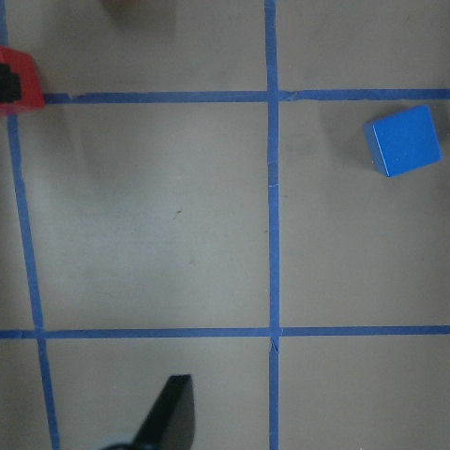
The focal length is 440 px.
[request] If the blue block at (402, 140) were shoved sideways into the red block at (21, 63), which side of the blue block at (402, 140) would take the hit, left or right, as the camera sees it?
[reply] Left
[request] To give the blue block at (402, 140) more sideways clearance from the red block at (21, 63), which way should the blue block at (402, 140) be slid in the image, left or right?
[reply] Right
